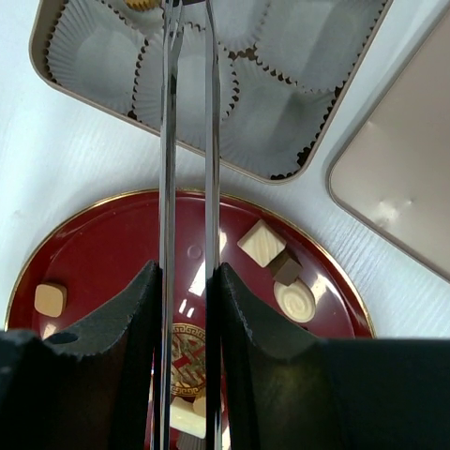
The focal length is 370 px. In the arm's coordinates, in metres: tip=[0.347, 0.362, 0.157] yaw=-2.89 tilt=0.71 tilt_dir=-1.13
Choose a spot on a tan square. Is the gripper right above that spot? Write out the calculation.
Tan square: pixel (262, 243)
Going straight down, the gripper lands at: (220, 218)
Offset right in the picture ≈ 0.031 m
Offset up in the picture ≈ -0.015 m
Picture right, in the arm's axes = (cos(yaw), sin(yaw)) = (cos(-2.89), sin(-2.89)) = (-0.969, -0.249)
Picture up, in the arm's axes = (-sin(yaw), cos(yaw)) = (0.249, -0.969)
Move = offset right × picture right + offset up × picture up = 0.031 × (-0.969, -0.249) + (-0.015) × (0.249, -0.969) = (-0.034, 0.007) m
Target = tip + move = (0.347, 0.362) + (-0.034, 0.007) = (0.313, 0.369) m
Length of the move = √((-0.034)² + 0.007²) = 0.035 m
Lined up (within 0.02 m)? 0.035 ≥ 0.02, so no
